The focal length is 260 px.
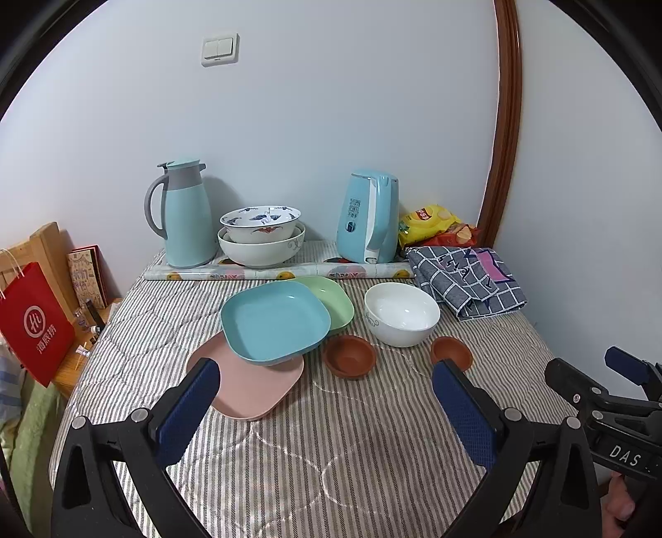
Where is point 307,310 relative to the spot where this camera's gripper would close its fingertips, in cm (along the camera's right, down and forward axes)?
(-2.8, -0.2, 24.2)

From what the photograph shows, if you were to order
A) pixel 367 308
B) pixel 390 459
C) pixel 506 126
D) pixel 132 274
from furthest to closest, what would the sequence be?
pixel 132 274
pixel 506 126
pixel 367 308
pixel 390 459

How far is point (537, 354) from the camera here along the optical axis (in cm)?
36.8

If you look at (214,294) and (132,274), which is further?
(132,274)

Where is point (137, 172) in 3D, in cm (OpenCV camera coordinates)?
(-51.3, -31.2, 49.4)

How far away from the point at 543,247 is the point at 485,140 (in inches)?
14.27

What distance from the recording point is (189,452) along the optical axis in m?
0.218

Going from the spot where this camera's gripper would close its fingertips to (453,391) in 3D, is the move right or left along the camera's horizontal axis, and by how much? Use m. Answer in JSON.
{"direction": "right", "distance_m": 0.052}

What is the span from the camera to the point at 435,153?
58.9cm

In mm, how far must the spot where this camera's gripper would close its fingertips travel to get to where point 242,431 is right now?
208

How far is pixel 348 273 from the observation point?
519 millimetres

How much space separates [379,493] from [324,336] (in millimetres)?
205

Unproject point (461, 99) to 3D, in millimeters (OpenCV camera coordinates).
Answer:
(380, -530, 495)

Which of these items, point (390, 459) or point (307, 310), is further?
point (307, 310)

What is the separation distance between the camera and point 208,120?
1.542 feet

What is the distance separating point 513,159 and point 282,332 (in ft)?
2.591

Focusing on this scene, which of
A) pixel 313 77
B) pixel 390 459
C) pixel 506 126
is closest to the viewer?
pixel 390 459

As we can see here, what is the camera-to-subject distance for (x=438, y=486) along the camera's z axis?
0.668 ft

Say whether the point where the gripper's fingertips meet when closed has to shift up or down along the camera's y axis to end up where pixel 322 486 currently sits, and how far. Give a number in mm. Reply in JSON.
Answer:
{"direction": "down", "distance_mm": 176}

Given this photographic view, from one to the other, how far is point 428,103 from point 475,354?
24.32 inches

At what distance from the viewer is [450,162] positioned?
606mm

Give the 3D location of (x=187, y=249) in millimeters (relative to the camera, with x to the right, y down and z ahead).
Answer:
(-310, -86, 502)

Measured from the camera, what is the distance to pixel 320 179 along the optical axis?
602 mm

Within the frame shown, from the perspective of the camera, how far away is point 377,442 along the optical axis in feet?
0.839

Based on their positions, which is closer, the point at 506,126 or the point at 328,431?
the point at 328,431

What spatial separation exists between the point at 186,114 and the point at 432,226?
0.686m

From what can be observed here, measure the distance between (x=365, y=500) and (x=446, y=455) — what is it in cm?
11.5
